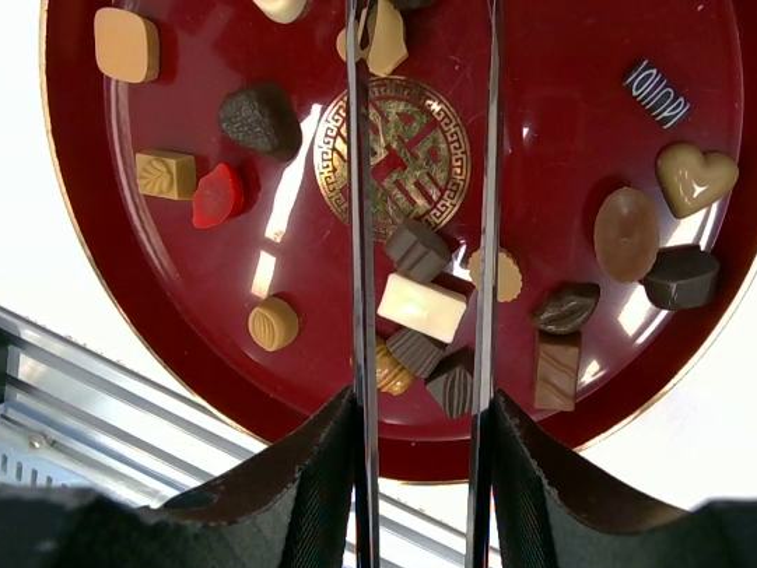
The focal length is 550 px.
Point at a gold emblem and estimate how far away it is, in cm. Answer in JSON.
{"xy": [420, 139], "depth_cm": 23.1}
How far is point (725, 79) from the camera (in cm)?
20.1
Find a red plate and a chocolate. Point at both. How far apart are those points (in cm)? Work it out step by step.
Red plate: pixel (581, 140), depth ≈ 21.9 cm
Chocolate: pixel (680, 283), depth ≈ 20.7 cm
Offset in the image plane ≈ 6.8 cm
Depth offset = 21.9 - 20.7 = 1.2 cm
Total distance = √(offset in the image plane² + depth offset²) = √(6.8² + 1.2²) = 6.9 cm
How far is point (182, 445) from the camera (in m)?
0.325
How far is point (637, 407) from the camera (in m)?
0.231
